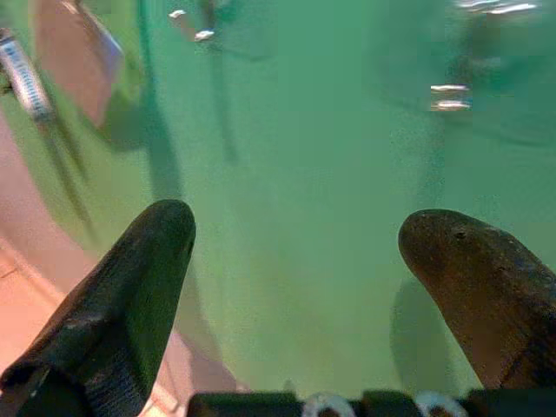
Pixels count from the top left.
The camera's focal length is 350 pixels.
- how far away is point (379, 314) from the camera in this shot
1: 145 millimeters
2: 67 millimeters
- 1: 145 millimeters
- What's the camera depth reading for point (502, 273)?
1: 117 millimeters
2: 68 millimeters
3: 39 millimeters
- 2: 68 millimeters
- Quick one: point (319, 307) or point (400, 184), which is farther out from the camera?
1: point (400, 184)
2: point (319, 307)
- 2: point (319, 307)
- Which is farther away in this picture, point (254, 62) or point (446, 71)?
1: point (254, 62)
2: point (446, 71)
- 1: point (254, 62)
- Point (274, 166) is how far from the camera?
1: 315 millimeters
2: 70 millimeters
3: 668 millimeters
4: 149 millimeters
- 4: 149 millimeters
- Between point (254, 62) and point (502, 273), what's the distance?
1: 655 millimeters
2: 105 millimeters
3: 355 millimeters
4: 193 millimeters
- 2: 105 millimeters
- Distance, point (379, 314) to point (319, 307)?
1: 65 millimeters
2: 35 millimeters
3: 10 millimeters
4: 19 millimeters
- 2: 35 millimeters
